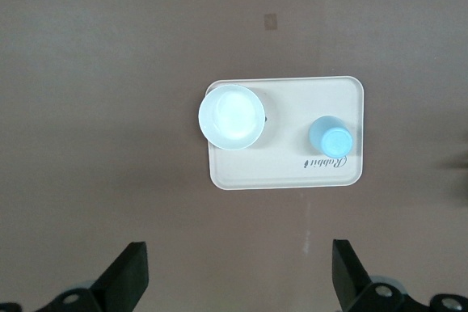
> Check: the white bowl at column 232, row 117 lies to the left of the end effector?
yes
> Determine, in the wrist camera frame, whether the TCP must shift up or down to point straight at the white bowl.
up
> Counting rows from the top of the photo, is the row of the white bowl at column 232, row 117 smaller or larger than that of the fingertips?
smaller
